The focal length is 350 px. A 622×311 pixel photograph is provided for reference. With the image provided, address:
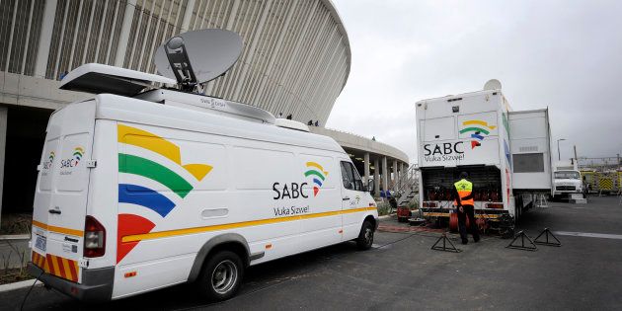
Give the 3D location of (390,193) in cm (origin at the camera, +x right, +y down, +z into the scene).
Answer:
(372, 176, 1642)

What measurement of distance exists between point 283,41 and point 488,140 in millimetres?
19988

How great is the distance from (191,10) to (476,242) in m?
17.8

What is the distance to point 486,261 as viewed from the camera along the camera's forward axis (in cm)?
662

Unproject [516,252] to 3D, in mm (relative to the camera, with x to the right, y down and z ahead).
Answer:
(4319, 2030, 7355)

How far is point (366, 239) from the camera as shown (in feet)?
25.2

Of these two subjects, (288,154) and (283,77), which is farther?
(283,77)

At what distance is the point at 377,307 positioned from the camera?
427 cm

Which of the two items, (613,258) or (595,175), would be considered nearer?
(613,258)

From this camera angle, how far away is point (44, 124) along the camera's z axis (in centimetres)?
1505

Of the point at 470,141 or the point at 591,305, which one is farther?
the point at 470,141

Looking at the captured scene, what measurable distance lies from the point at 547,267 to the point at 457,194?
257cm

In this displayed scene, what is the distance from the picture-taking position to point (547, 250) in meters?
7.50

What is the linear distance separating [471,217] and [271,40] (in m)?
20.3

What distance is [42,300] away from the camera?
4.58 metres

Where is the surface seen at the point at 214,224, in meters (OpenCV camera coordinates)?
(-1.22, 0.88, 4.46)

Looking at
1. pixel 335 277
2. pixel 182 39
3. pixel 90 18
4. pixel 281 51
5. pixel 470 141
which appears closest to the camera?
pixel 335 277

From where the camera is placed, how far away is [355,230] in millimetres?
7332

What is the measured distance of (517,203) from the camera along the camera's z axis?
11.3m

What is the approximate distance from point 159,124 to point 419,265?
195 inches

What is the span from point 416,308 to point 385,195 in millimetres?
12632

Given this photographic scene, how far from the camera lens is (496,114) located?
30.2 ft

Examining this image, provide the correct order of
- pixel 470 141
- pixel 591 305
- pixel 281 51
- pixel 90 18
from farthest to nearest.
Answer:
pixel 281 51 > pixel 90 18 > pixel 470 141 > pixel 591 305
